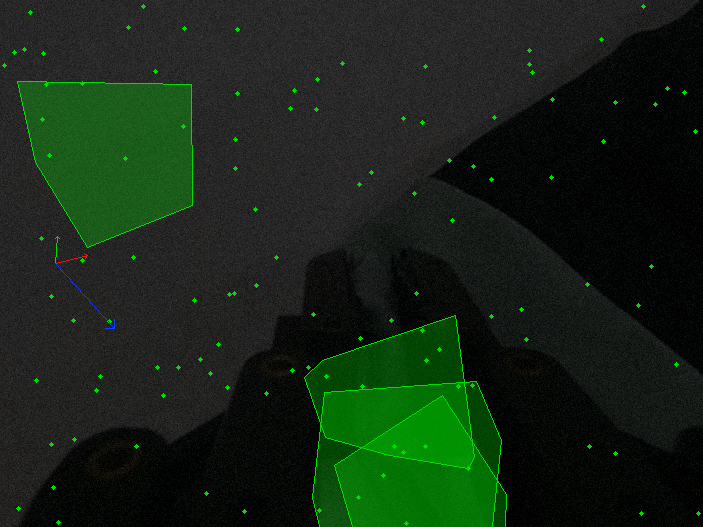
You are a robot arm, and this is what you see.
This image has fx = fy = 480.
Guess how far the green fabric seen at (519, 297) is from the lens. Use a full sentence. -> The scene depth at the green fabric seen at (519, 297) is 112 millimetres.
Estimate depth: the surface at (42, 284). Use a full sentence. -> The distance between the lens and the surface at (42, 284) is 101 millimetres.
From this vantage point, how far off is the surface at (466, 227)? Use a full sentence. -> The surface at (466, 227) has a depth from the camera of 118 millimetres.
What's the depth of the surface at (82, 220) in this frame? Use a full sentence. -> Along the camera's viewing axis, the surface at (82, 220) is 111 millimetres out.
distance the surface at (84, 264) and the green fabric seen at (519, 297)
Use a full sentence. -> The surface at (84, 264) and the green fabric seen at (519, 297) are 101 millimetres apart.
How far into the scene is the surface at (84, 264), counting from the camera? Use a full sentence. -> Along the camera's viewing axis, the surface at (84, 264) is 106 millimetres out.
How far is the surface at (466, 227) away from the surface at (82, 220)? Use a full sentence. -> As the crow flies, the surface at (466, 227) to the surface at (82, 220) is 93 millimetres.
